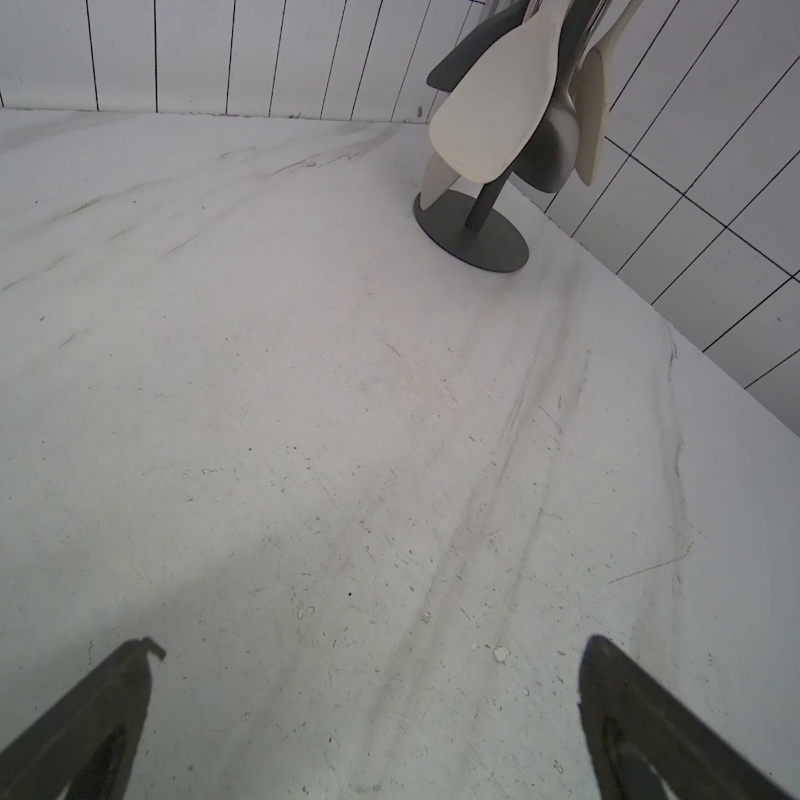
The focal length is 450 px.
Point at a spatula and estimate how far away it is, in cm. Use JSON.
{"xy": [487, 121], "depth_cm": 38.6}
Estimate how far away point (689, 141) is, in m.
0.520
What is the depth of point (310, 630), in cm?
20.8
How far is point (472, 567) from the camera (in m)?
0.253
